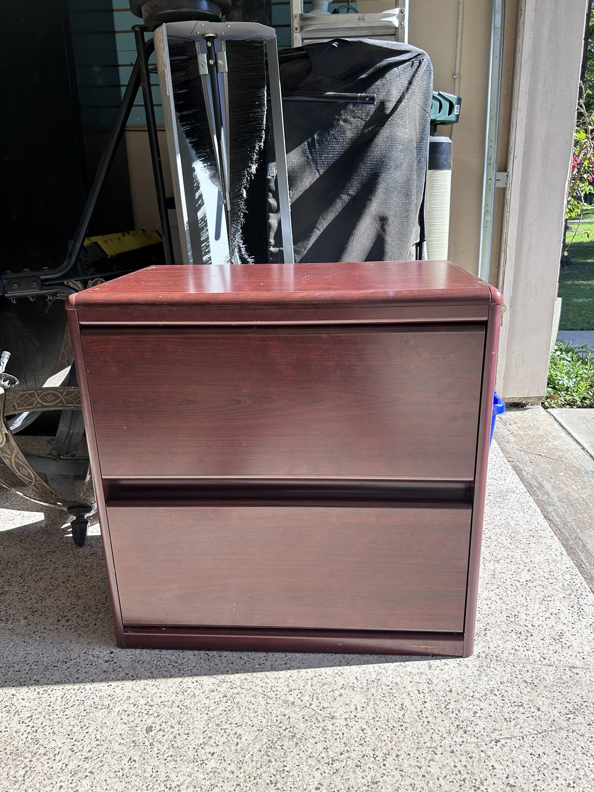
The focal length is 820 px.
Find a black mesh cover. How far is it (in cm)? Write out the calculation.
Location: (354, 153)
Edge pixels: (338, 260), (371, 40)
Apparent size = sqrt((371 - 338)^2 + (260 - 40)^2) = 222 px
Actual size ≈ 72.7 cm
Depth = focal length * actual size / apparent size = 820 * 72.7 / 222 = 268.5 cm
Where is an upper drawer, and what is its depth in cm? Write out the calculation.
Location: (287, 400)
Edge pixels: (91, 400), (477, 400)
Apparent size = 477 - 91 = 386 px
Actual size ≈ 81.8 cm
Depth = focal length * actual size / apparent size = 820 * 81.8 / 386 = 173.8 cm
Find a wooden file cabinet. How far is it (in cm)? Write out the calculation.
Location: (290, 451)
Edge pixels: (81, 388), (480, 512)
Apparent size = sqrt((480 - 81)^2 + (512 - 388)^2) = 418 px
Actual size ≈ 90.9 cm
Depth = focal length * actual size / apparent size = 820 * 90.9 / 418 = 178.3 cm
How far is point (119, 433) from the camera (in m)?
1.80
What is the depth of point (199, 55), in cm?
242.3
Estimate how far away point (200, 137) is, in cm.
258.5
